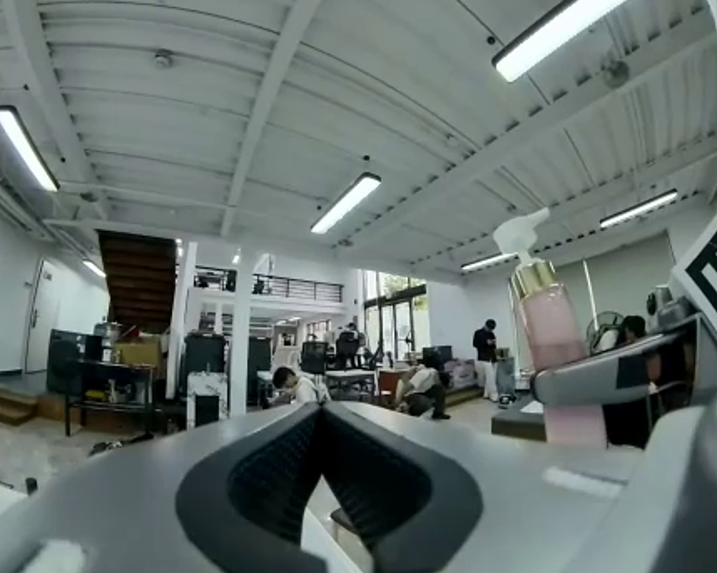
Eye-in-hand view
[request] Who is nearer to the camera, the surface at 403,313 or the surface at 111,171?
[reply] The surface at 111,171 is closer.
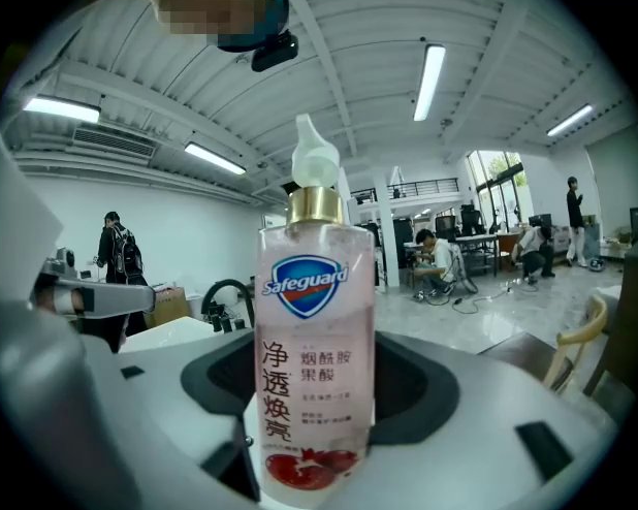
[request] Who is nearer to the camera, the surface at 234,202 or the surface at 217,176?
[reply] The surface at 217,176 is closer.
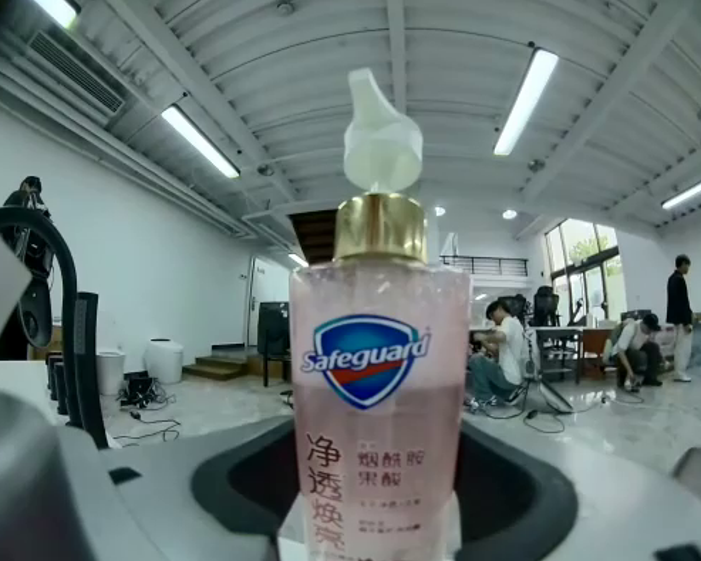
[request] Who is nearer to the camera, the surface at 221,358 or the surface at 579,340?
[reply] The surface at 579,340 is closer.
